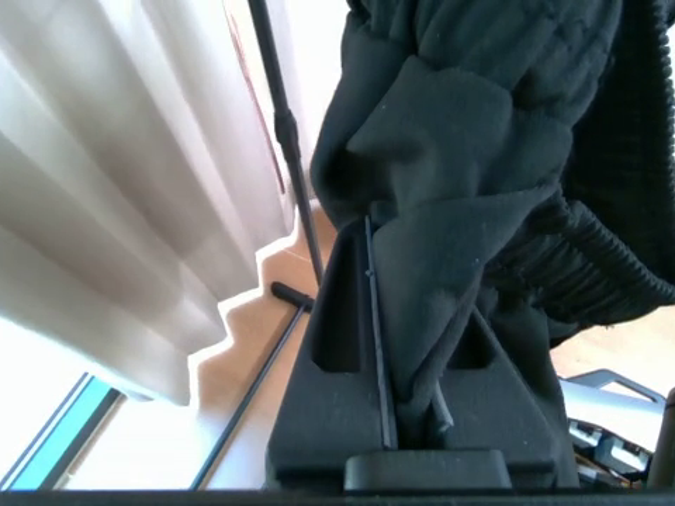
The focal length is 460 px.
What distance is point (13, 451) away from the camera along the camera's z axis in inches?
47.31

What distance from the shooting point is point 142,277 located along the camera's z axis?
926 mm

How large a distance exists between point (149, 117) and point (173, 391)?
71.6cm

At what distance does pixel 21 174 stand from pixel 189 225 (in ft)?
1.42

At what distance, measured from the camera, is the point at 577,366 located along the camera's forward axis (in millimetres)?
1293

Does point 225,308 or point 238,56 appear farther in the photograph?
point 225,308

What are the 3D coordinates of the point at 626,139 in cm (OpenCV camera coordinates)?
(10.9, -4.3, 17.0)

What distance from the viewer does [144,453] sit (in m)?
1.26

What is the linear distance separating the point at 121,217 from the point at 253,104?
37.6 cm

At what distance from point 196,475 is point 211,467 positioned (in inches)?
1.72

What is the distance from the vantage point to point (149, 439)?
50.32 inches

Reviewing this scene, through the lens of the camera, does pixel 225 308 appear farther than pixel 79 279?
Yes

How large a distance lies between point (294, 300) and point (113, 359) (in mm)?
590

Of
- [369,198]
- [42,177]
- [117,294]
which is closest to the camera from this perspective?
[369,198]

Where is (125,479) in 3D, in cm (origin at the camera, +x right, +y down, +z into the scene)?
(-56.0, 60.2, 122.7)

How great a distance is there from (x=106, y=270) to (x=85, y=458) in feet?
2.34

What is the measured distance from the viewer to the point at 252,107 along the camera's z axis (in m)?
1.02

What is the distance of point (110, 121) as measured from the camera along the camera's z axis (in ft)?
2.45

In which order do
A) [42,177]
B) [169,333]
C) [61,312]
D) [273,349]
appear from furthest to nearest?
[273,349]
[169,333]
[61,312]
[42,177]

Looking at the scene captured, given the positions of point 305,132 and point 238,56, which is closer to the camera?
point 238,56

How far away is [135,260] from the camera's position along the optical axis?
872 mm

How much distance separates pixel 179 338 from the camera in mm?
1212

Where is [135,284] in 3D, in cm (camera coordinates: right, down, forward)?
(-40.6, 6.3, 93.6)
